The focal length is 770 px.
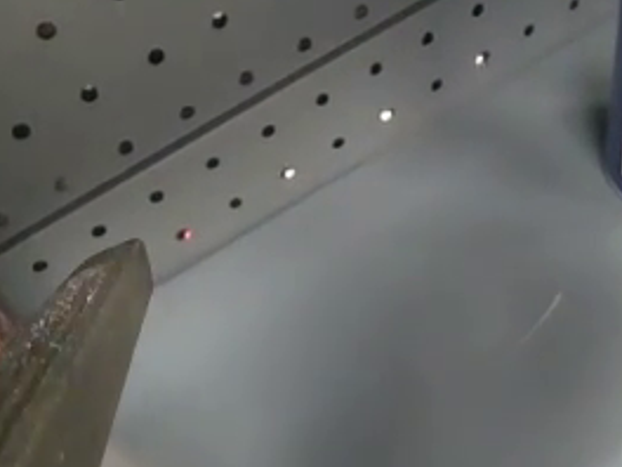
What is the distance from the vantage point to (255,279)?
1.033 feet

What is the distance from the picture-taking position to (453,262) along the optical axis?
0.294 metres

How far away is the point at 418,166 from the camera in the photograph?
0.329 m

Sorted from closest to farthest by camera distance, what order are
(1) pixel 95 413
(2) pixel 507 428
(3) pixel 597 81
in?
(1) pixel 95 413 < (2) pixel 507 428 < (3) pixel 597 81

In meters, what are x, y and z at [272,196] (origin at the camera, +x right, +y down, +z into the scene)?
(-0.015, -0.015, 0.326)

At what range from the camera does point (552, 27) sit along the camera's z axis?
0.342 metres

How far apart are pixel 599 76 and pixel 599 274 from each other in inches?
4.15

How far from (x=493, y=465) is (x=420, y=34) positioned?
6.62 inches

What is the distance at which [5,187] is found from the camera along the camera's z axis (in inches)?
10.62

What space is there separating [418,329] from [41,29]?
0.510ft

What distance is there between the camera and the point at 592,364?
25.3 cm

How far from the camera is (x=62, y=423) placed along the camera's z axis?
96 millimetres

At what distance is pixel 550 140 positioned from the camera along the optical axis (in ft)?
1.050

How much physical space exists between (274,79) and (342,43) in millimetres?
29

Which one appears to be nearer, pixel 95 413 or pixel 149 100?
pixel 95 413

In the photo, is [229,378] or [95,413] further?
[229,378]

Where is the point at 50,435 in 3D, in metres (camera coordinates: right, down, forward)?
(-0.030, 0.024, 0.093)

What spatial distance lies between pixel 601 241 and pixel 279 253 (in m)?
0.127

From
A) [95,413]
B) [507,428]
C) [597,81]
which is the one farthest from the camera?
[597,81]

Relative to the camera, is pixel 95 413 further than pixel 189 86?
No

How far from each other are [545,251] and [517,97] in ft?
0.275

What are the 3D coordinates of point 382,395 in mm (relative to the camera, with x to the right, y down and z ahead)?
(26, 56, 267)

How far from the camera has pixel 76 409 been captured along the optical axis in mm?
100
